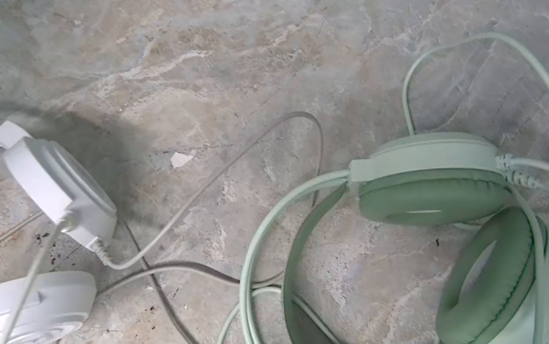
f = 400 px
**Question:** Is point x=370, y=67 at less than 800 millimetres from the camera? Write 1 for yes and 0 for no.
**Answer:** 1

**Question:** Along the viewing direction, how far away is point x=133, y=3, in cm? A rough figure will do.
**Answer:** 44 centimetres

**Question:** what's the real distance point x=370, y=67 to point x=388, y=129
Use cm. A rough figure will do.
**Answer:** 6 centimetres

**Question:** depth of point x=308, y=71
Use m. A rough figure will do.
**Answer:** 0.42 metres

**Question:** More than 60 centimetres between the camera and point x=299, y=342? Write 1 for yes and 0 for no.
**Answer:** 0

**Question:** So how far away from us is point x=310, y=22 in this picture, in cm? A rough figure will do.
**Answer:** 44 centimetres

